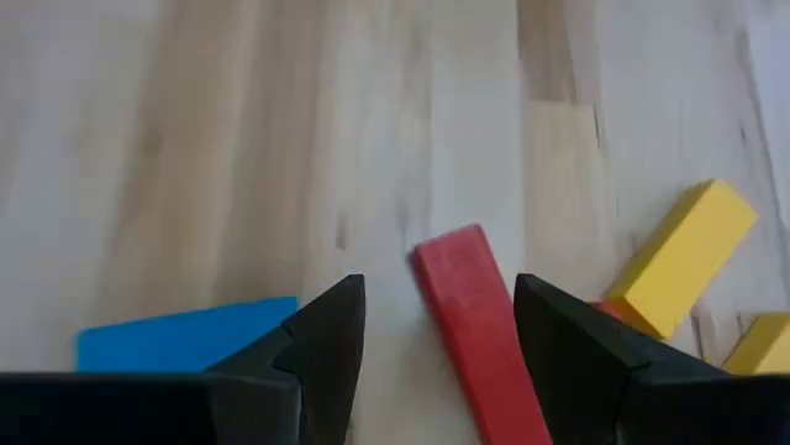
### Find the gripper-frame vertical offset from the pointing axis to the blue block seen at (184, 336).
Down by 3.3 centimeters.

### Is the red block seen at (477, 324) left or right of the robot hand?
Right.

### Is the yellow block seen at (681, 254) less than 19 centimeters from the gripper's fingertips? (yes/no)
Yes.

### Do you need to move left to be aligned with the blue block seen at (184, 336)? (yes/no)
Yes.

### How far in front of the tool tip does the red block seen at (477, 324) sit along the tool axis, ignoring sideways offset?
Approx. 3.8 centimeters.

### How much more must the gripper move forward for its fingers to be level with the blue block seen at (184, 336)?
Approx. 2.5 centimeters.

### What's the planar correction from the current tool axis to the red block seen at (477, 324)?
Right by 2.0 centimeters and down by 3.7 centimeters.

